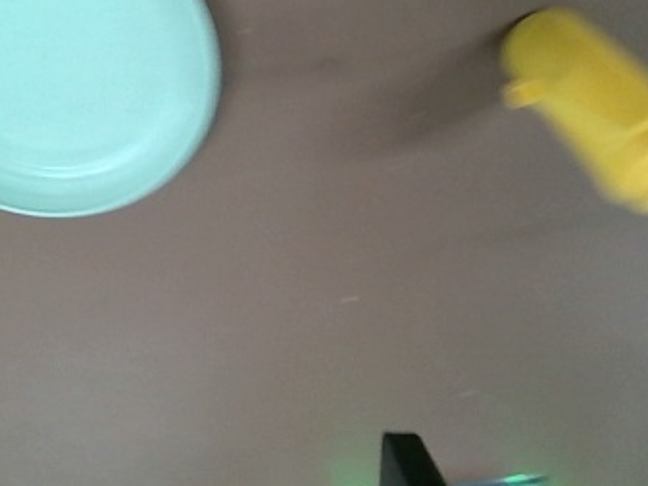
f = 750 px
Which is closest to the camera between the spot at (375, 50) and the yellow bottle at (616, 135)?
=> yellow bottle at (616, 135)
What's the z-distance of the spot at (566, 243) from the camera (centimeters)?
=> 56.1
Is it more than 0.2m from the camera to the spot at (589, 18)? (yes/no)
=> yes
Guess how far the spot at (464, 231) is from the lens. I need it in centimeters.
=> 54.2
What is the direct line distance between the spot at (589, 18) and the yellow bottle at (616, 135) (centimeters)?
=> 13.6
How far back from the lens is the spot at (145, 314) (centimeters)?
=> 55.0
